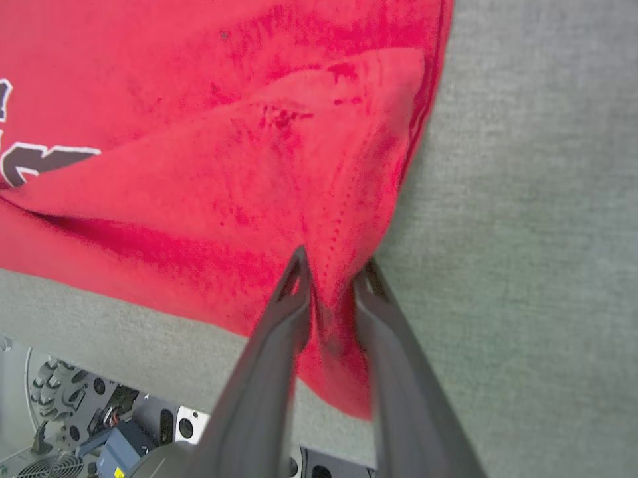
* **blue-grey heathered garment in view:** No.
* **point [170, 50] observed depth (inches):** 5.0
* **point [456, 202] observed depth (inches):** 4.0
